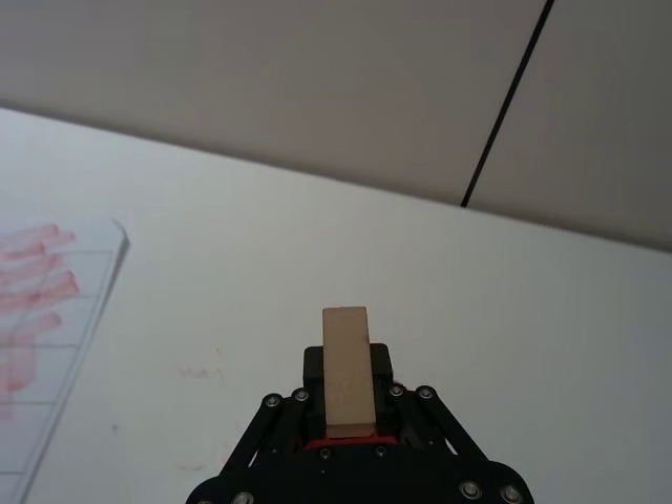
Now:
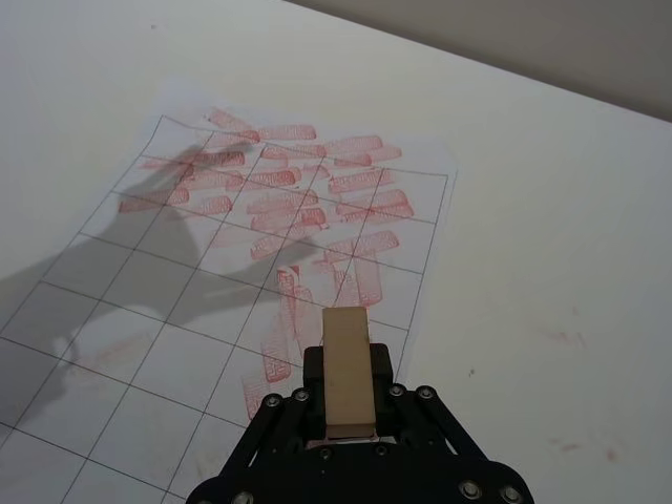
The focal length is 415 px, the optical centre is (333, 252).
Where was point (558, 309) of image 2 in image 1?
[199, 350]
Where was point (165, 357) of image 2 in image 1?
out of view
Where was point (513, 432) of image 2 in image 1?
[143, 470]
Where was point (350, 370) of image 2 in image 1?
moved
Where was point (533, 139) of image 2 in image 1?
[198, 206]
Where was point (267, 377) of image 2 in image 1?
out of view
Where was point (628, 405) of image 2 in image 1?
[247, 418]
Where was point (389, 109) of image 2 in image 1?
[68, 198]
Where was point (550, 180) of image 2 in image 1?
[207, 239]
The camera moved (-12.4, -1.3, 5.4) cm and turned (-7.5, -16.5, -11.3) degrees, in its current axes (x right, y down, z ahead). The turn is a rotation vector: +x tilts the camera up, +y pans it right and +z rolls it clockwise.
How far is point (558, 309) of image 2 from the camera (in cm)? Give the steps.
In image 1: (199, 350)
Lens distortion: small
Corrected for the turn = (199, 350) rotated by (7.5, 16.5, 11.3) degrees = (314, 276)
Shift in x = 314 - 558 = -244 px
Pixels from centre = 314 - 333 = -19 px
Depth = (focal length × move right - pixels from centre × move ahead) / shift = (415 × (-12.4) - (-19) × 5.4) / (-244) = (-5146 - (-102.6)) / (-244) = -5043.4 / (-244) = 20.7 cm
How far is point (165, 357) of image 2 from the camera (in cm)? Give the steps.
In image 1: out of view, so can't triangulate
Depth ≈ 19.8 cm
